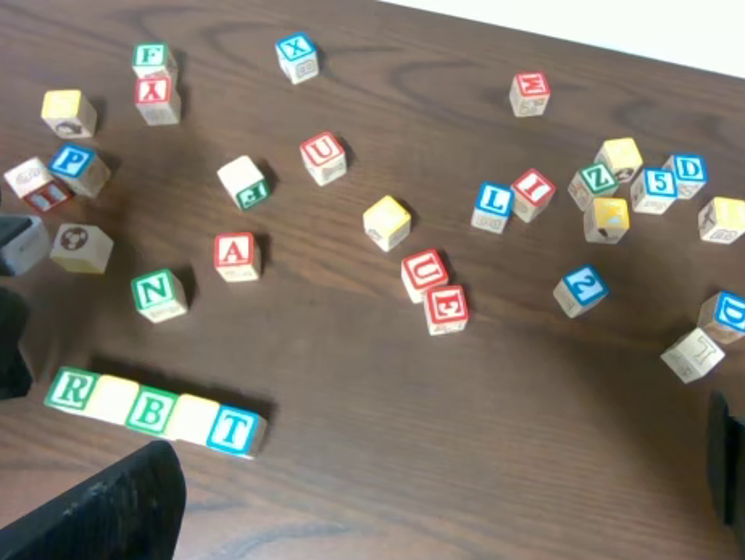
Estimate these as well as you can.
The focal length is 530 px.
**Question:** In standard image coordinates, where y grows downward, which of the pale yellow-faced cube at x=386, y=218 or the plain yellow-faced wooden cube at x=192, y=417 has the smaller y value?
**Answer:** The pale yellow-faced cube

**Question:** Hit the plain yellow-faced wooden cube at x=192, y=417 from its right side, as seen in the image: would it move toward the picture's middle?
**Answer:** No

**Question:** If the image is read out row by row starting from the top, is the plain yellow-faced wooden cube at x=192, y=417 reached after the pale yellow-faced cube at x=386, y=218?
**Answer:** Yes

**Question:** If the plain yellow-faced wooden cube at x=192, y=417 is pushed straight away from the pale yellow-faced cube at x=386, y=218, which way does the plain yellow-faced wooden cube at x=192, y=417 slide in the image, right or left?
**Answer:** Left

